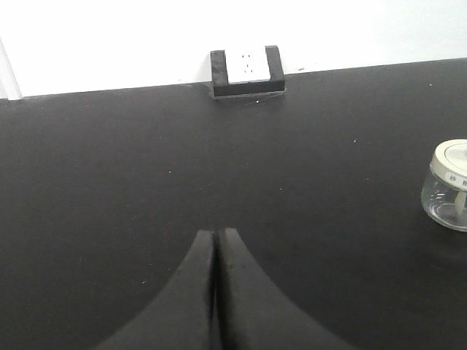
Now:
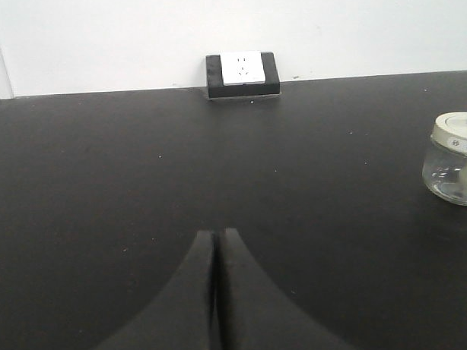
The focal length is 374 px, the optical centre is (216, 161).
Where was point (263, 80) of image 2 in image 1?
[268, 78]
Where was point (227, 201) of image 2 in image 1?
[236, 225]
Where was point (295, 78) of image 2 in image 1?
[300, 70]
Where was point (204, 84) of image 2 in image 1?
[210, 80]
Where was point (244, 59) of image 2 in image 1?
[249, 55]
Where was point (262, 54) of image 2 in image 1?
[267, 48]
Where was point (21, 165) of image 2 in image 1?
[40, 184]
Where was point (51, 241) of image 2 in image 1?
[77, 271]
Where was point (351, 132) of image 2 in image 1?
[354, 140]
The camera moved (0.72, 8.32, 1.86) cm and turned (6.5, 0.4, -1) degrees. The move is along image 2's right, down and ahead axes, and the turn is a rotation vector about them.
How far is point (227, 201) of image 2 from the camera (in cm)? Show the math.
In image 1: (236, 225)
Lens distortion: small
With the camera's turn undone = (236, 225) rotated by (-6.5, -0.4, 1) degrees = (232, 270)
Disparity in y = 270 - 201 = 69 px
Pixels from centre = 270 - 161 = 109 px
Depth = (focal length * move down - pixels from centre * move ahead) / disparity = (374 * 8.32 - 109 * 1.86) / 69 = (3111.68 - 202.74) / 69 = 2908.94 / 69 = 42.2 cm
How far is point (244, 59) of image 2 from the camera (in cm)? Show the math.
In image 1: (249, 55)
Lens distortion: small
With the camera's turn undone = (249, 55) rotated by (-6.5, -0.4, 1) degrees = (247, 100)
Disparity in y = 100 - 59 = 41 px
Pixels from centre = 100 - 161 = -61 px
Depth = (focal length * move down - pixels from centre * move ahead) / disparity = (374 * 8.32 - (-61) * 1.86) / 41 = (3111.68 - (-113.46)) / 41 = 3225.14 / 41 = 78.7 cm
